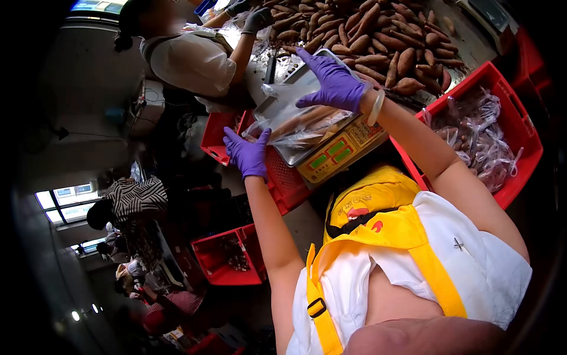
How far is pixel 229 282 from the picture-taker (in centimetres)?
151.2

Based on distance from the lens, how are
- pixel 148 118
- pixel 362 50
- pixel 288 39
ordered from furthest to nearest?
pixel 148 118 > pixel 288 39 > pixel 362 50

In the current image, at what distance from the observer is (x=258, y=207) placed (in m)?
0.388

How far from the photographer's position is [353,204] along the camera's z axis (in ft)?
1.259

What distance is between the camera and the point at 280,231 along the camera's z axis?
0.378 m

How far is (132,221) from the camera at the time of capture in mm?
886

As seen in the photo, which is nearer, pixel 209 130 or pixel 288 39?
pixel 288 39

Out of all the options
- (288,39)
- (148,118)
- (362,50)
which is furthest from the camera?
(148,118)

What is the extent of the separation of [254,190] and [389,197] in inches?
11.86

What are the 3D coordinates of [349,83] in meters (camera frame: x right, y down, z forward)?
(0.093, -0.156, 0.261)

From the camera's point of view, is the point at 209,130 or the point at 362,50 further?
the point at 209,130

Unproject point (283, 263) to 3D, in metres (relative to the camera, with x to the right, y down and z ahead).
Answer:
(-0.020, 0.176, 0.346)

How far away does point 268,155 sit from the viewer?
3.397 ft

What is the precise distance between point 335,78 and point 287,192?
28.69 inches

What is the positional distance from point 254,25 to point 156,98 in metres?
1.502

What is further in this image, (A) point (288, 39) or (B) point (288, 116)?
(A) point (288, 39)

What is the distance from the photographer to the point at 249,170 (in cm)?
39.0

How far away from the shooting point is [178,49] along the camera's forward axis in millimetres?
359

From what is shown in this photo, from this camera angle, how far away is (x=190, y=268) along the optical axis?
129.6cm

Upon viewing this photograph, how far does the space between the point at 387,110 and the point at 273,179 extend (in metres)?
0.788

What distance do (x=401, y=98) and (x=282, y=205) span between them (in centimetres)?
74.1

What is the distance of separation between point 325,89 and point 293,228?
1.531 meters

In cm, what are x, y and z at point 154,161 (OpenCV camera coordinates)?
(-146.3, -16.6, 149.6)
